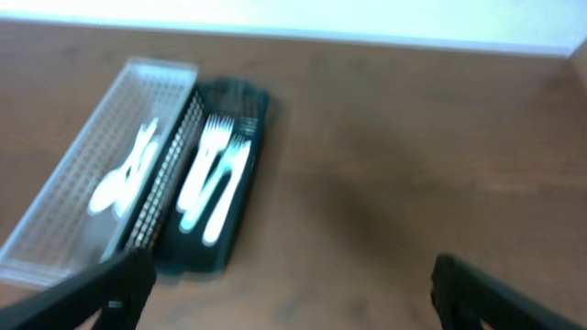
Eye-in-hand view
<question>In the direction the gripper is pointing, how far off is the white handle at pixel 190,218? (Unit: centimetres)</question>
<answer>29.2</answer>
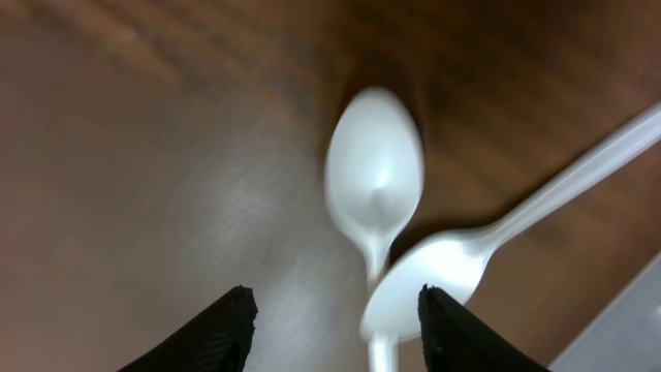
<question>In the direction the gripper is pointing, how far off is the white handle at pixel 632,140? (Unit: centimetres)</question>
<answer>5.9</answer>
